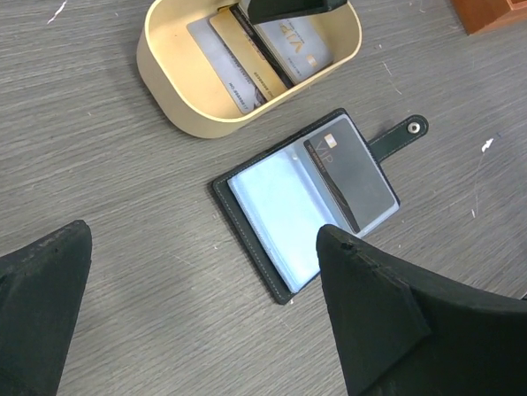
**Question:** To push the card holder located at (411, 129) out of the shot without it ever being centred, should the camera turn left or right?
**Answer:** left

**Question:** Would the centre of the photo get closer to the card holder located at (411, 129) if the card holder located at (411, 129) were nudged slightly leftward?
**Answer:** yes

